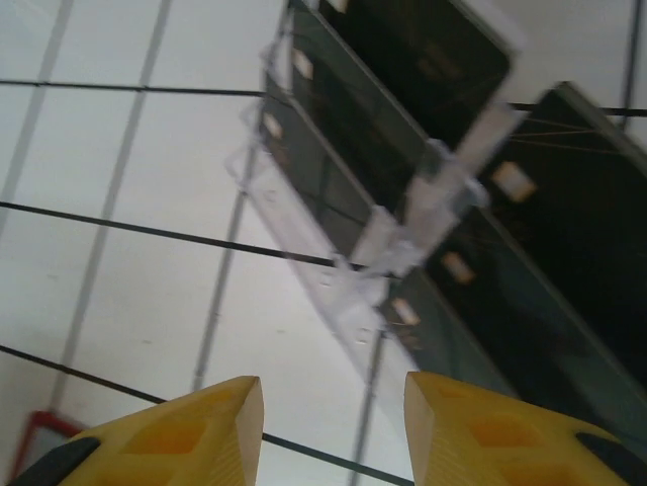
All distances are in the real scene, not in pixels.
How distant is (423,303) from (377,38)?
0.100 m

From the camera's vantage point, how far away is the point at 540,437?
0.062 meters

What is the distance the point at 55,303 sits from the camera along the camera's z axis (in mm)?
273

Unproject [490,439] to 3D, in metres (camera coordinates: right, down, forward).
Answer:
(0.030, 0.035, 0.071)

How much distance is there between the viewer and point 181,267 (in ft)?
0.821

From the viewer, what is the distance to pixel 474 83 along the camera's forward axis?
0.115 metres

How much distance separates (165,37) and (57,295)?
0.650ft

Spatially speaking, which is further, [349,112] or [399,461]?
[399,461]

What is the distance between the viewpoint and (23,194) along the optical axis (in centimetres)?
29.9

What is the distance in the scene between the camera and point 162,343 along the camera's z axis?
0.245m

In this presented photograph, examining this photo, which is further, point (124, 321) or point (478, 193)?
point (124, 321)

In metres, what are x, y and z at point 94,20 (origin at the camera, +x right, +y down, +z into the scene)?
(-0.180, -0.178, 0.311)

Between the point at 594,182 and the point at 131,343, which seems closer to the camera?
the point at 594,182

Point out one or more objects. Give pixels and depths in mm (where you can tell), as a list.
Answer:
- clear rack (379, 243)
- black credit cards (425, 51): 124 mm

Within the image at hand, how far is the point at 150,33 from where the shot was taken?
11.53 inches

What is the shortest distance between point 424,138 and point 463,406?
0.088 m

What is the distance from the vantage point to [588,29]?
0.209 m

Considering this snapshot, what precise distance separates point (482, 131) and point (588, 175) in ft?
0.396
